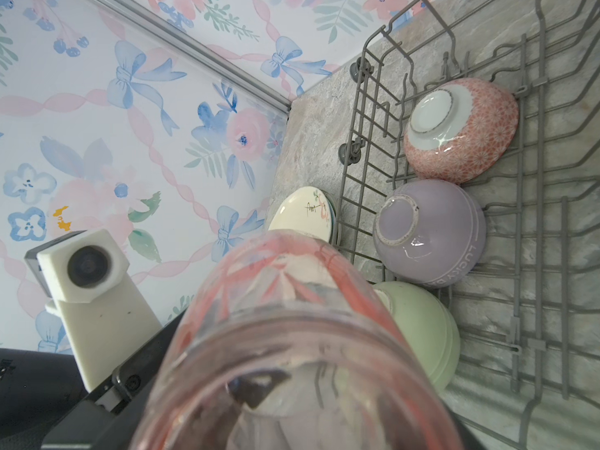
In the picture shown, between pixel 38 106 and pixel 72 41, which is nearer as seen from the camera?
pixel 38 106

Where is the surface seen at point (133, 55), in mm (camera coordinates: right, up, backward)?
(-381, 363, -610)

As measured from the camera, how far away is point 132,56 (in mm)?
609

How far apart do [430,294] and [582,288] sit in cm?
10.7

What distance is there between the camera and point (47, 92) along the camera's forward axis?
518 millimetres

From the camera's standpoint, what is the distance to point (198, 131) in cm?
69.3

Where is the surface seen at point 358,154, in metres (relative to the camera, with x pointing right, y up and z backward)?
(0.076, 0.089, -0.379)

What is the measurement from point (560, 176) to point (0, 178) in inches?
31.75

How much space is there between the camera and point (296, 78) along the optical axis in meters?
0.71

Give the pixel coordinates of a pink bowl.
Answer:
(463, 128)

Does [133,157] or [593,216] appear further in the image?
[133,157]

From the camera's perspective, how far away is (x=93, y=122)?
562 mm

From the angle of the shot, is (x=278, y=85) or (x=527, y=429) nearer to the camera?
(x=527, y=429)

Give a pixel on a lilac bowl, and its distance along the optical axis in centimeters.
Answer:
[431, 235], 26.9 centimeters

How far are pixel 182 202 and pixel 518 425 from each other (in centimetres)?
67.0

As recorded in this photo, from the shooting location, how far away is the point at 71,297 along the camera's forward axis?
129mm

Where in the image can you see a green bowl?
(420, 334)

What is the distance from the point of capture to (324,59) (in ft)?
2.06

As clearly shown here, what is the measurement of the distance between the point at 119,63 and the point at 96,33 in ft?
0.21

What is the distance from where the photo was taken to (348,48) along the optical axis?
0.58m
